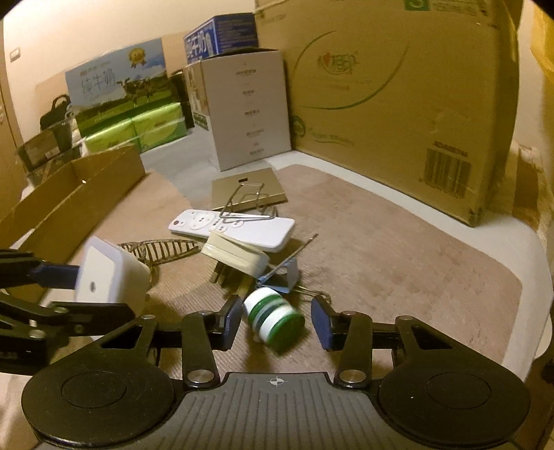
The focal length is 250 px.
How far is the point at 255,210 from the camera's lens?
297 mm

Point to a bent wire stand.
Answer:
[246, 204]

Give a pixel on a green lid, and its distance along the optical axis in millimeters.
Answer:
(287, 330), 145 millimeters

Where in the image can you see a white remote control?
[232,228]

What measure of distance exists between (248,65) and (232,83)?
0.038m

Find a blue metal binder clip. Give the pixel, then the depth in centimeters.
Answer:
(289, 273), 18.9 centimeters

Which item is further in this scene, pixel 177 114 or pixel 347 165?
pixel 177 114

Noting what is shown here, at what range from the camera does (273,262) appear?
0.227 m

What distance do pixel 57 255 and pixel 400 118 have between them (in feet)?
1.464

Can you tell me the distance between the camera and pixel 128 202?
0.359 metres

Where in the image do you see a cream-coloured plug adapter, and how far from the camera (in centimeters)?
[235,258], 18.8 centimeters

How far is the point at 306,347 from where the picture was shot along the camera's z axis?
16.3 cm

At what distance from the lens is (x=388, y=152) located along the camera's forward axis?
0.284 m

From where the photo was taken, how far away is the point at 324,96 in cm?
32.1

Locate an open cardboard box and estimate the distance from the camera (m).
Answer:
(69, 197), 0.260 m

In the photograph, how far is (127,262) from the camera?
135 mm

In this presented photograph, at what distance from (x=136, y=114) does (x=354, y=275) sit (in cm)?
66.1

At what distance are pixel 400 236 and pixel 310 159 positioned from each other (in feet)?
0.707

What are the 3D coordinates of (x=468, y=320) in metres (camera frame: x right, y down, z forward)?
(0.147, 0.062, 0.151)

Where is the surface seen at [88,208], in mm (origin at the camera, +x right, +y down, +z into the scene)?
(-269, -44, 298)

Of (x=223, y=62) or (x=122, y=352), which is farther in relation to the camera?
(x=223, y=62)

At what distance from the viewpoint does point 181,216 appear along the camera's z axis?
0.942 feet

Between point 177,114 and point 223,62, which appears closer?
point 223,62
